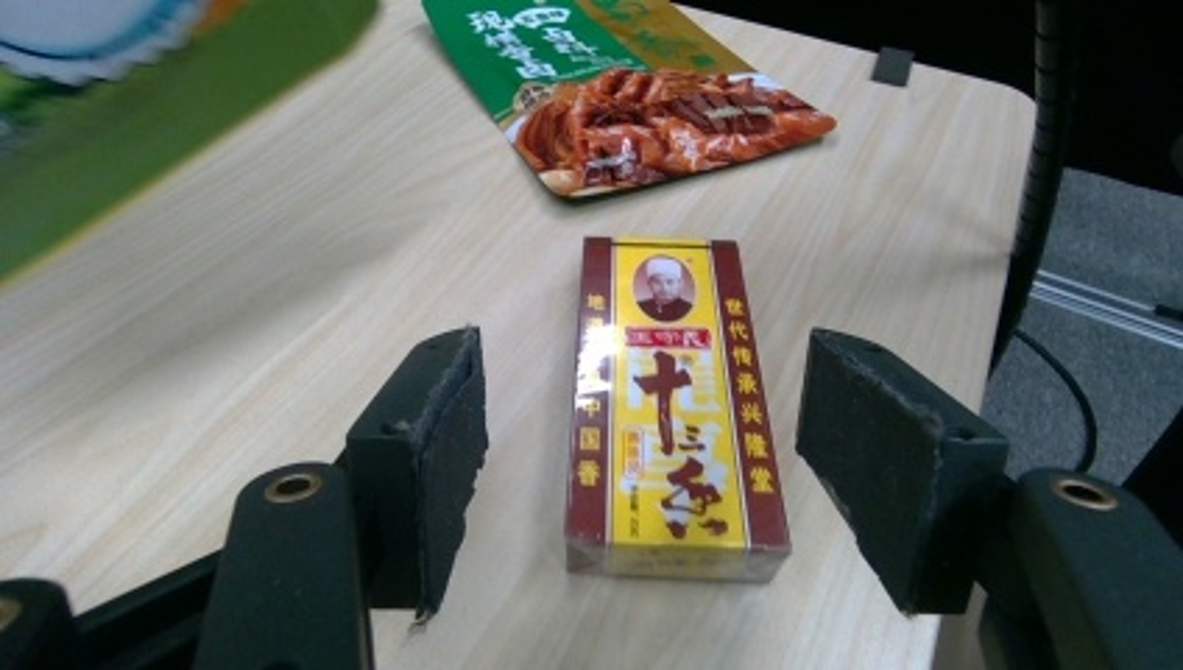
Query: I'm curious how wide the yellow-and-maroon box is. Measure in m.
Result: 0.057 m
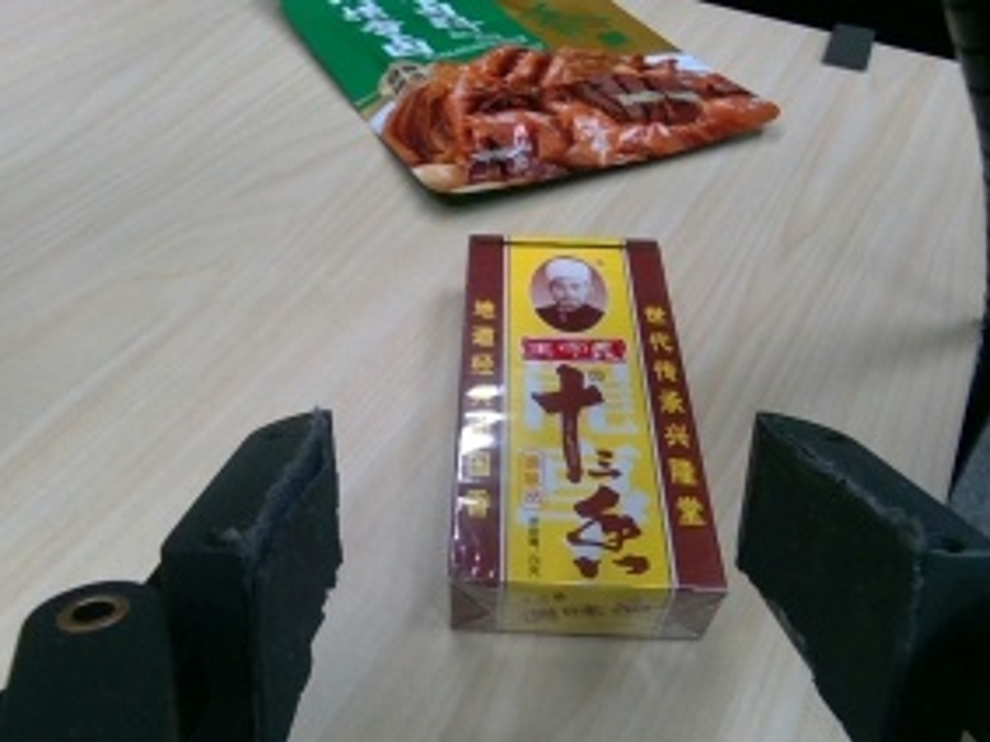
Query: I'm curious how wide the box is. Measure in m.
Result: 0.057 m
